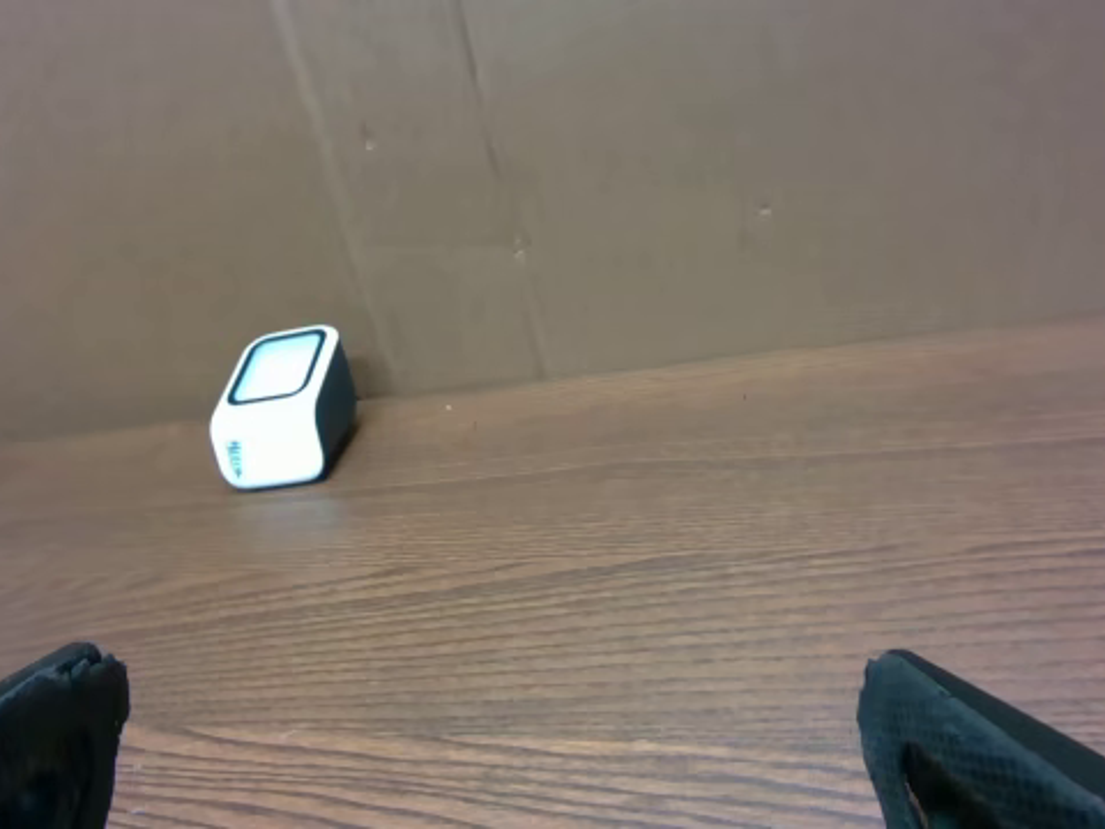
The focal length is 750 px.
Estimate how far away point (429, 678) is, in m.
0.362
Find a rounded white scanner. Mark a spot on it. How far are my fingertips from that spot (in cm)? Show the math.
Where the fingertips would meet: pixel (505, 685), depth ≈ 9.5 cm
Rounded white scanner: pixel (286, 406), depth ≈ 56.6 cm
Ahead = object depth - fingertip depth = 56.6 - 9.5 = 47.1 cm
Right of the fingertips ≈ -16.6 cm
Down from the fingertips ≈ -3.9 cm
Total distance = √(ahead² + right² + down²) = √(47.1² + (-16.6)² + (-3.9)²) = 50.1 cm
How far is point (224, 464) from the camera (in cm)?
58.1
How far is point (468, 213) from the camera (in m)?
0.612
